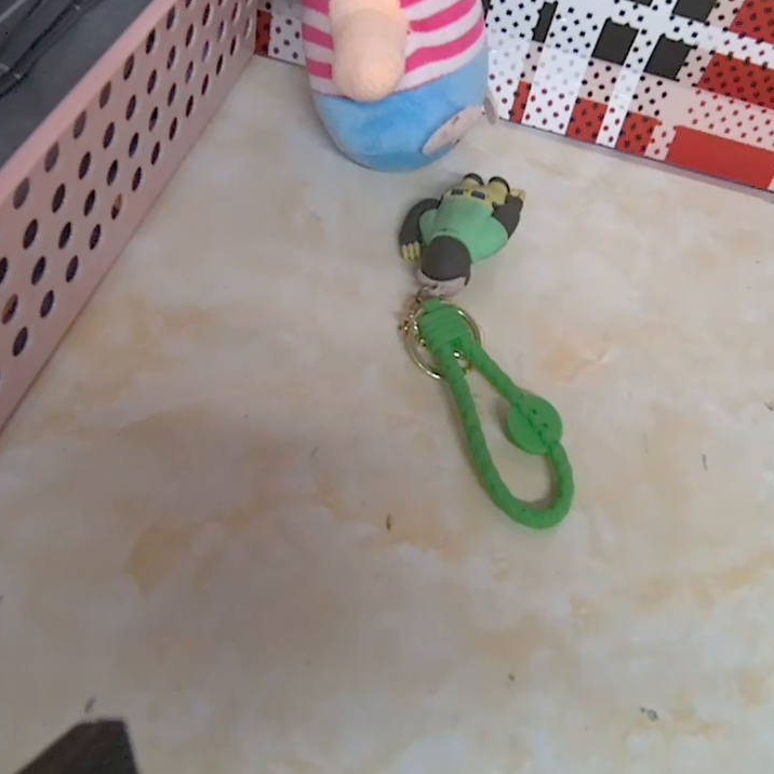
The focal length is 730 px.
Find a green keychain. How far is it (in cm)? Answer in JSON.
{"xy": [453, 232], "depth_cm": 29.8}
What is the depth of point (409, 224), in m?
0.319
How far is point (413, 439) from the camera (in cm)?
26.5
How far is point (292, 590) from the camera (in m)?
0.225
